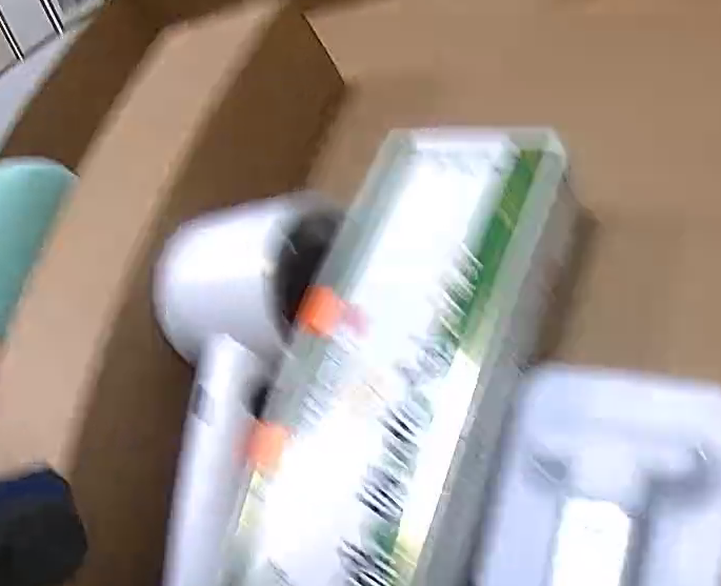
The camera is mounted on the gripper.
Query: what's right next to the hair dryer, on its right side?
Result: a long white and green package
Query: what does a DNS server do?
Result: translates domain names to IP addresses
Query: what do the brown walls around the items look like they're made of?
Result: They look like cardboard.
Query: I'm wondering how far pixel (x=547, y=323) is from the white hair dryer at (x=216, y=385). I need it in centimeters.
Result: About 10.7 centimetres.
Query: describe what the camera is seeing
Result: A blurry close-up of a white hair dryer, a long white and green package and a pale molded item inside a brown cardboard box.
